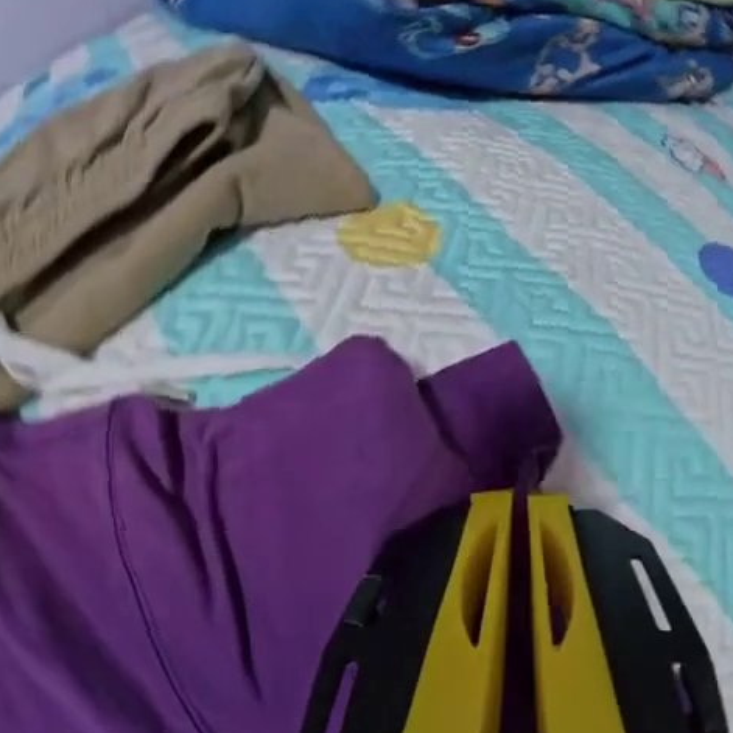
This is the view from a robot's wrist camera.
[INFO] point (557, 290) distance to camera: 9.9 inches
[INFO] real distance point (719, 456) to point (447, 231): 8.6 inches
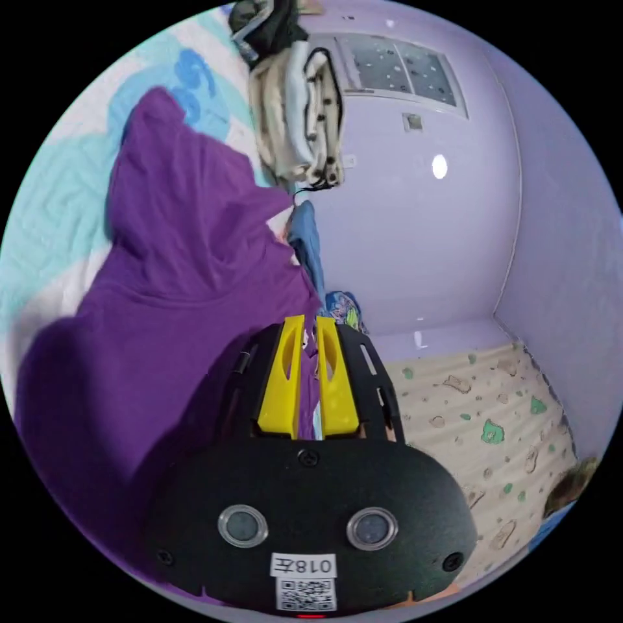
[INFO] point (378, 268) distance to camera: 61.3 inches
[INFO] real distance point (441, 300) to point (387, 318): 26.7 inches
